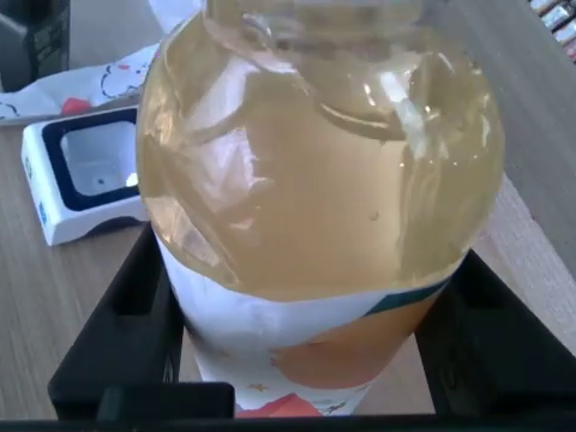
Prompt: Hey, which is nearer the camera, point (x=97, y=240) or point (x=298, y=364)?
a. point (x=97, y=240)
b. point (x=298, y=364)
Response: b. point (x=298, y=364)

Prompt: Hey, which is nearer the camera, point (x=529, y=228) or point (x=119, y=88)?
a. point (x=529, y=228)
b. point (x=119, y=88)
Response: a. point (x=529, y=228)

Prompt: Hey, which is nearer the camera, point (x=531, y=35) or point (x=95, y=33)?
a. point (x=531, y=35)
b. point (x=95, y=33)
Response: a. point (x=531, y=35)

